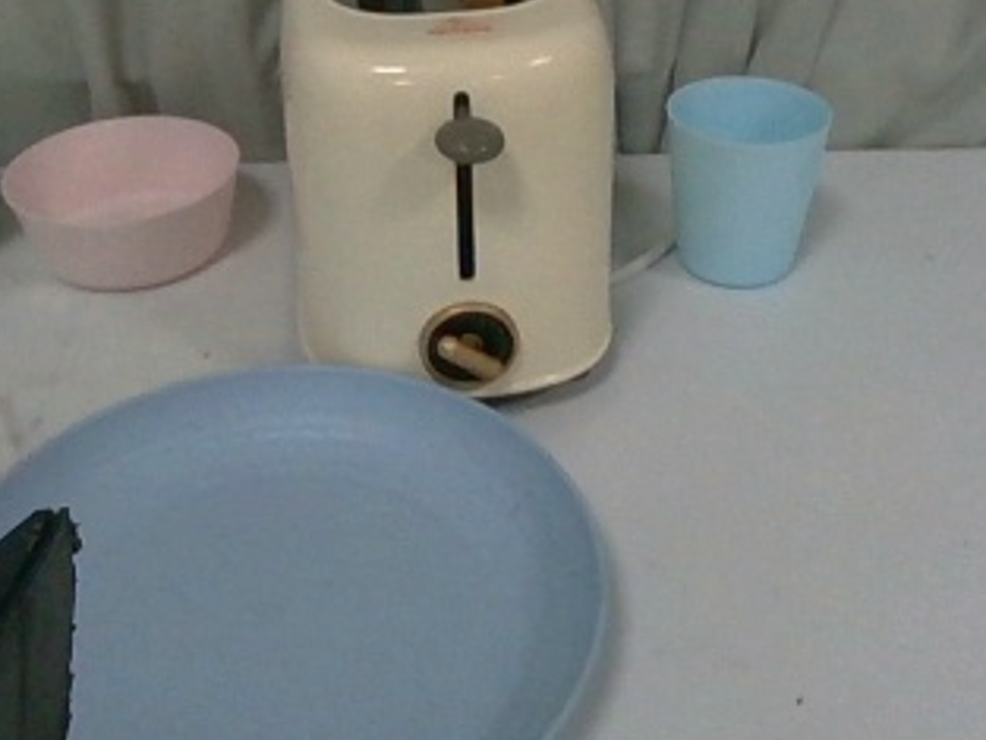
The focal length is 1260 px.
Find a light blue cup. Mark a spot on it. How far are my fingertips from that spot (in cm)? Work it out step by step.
Where the fingertips would meet: at (534, 517), depth: about 10.0 cm
Light blue cup: at (745, 177), depth: about 57.2 cm
Ahead = object depth - fingertip depth = 57.2 - 10.0 = 47.2 cm
Right of the fingertips: about 13.3 cm
Down from the fingertips: about -4.9 cm
Straight-line distance = sqrt(ahead^2 + right^2 + down^2) = sqrt(47.2^2 + 13.3^2 + (-4.9)^2) = 49.3 cm
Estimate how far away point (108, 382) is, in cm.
55.5
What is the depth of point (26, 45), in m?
0.672
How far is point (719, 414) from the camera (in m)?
0.525
